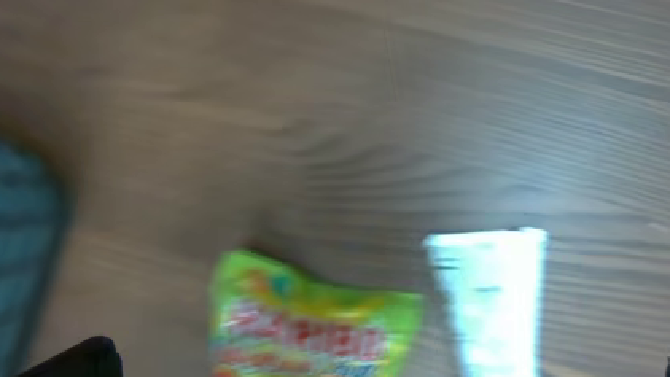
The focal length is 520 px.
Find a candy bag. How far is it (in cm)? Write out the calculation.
Pixel: (311, 338)
Edges: (214, 360), (402, 364)
Apparent size = √((402 - 214)² + (364 - 360)²) = 188 px
Real size ≈ 12.8 cm
Depth = focal length × real size / apparent size = 520 × 12.8 / 188 = 35.4 cm
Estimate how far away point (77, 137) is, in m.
0.394
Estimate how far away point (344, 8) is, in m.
0.383
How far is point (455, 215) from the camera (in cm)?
37.5
